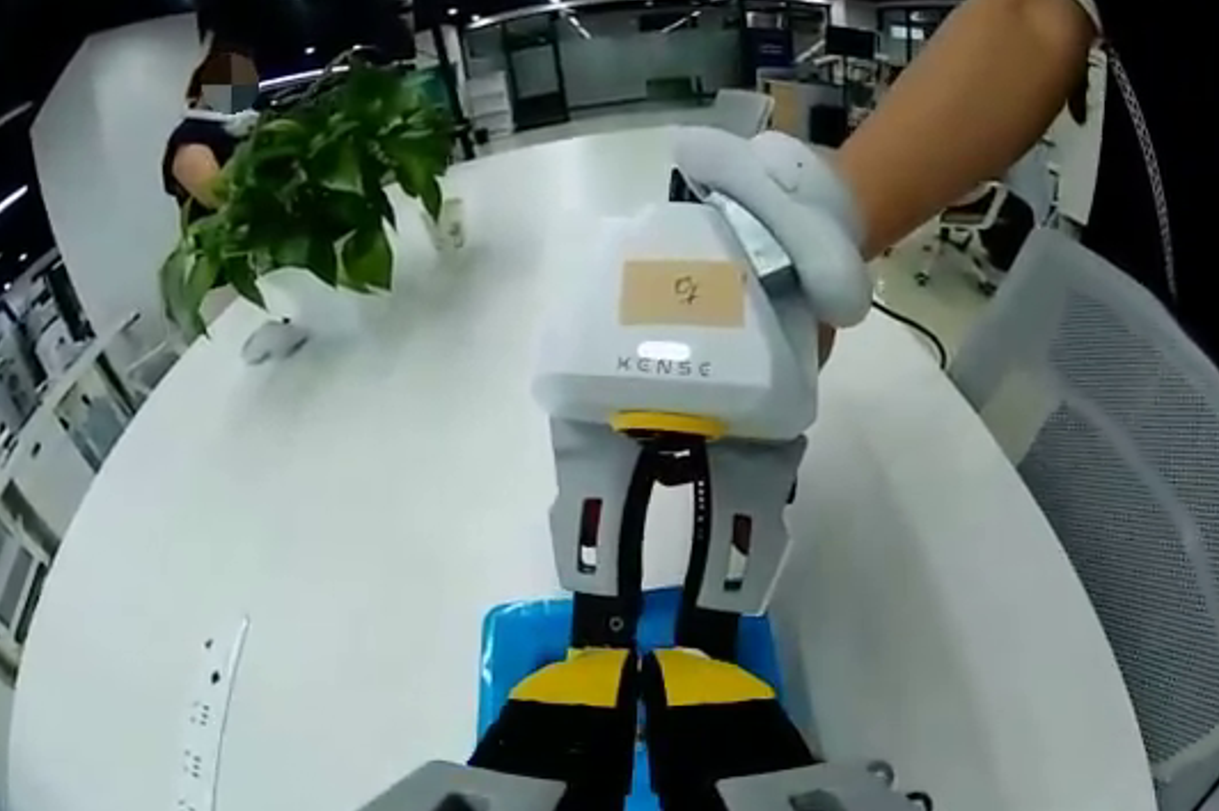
Which object lies further away from the lens, the tan sticker at column 690, row 292 or the potted plant at column 303, row 202?
the potted plant
